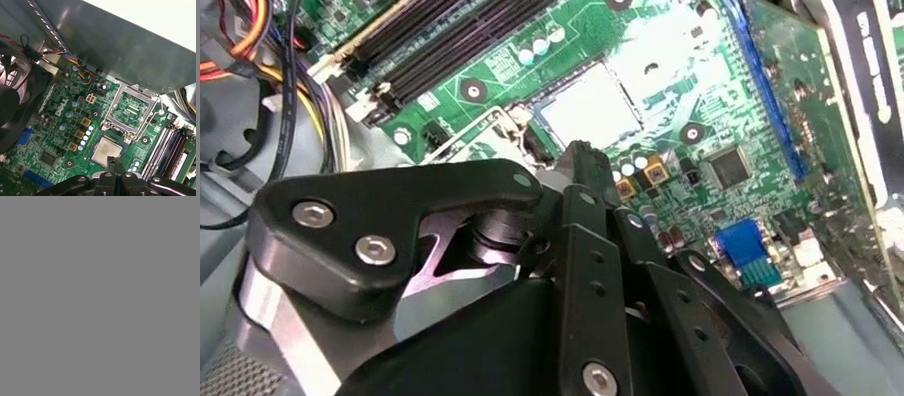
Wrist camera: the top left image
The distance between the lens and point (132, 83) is 21.4 cm.
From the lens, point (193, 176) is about 19.3 cm away.
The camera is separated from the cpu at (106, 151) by 21.0 cm.
